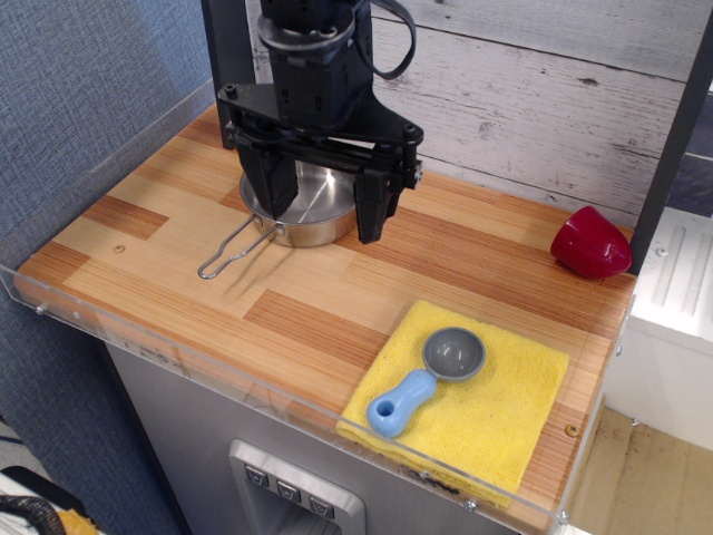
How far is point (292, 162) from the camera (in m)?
0.358
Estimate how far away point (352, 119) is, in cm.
30.3
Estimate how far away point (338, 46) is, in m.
0.266
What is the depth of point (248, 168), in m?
0.334
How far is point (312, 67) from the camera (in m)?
0.275
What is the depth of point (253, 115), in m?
0.327
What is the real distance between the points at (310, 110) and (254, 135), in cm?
4.1
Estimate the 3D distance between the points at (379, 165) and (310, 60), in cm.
5.6
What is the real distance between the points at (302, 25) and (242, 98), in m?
0.066
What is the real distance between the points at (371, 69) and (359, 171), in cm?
5.0
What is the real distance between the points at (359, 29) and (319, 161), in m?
0.064
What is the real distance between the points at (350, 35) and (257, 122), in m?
0.074
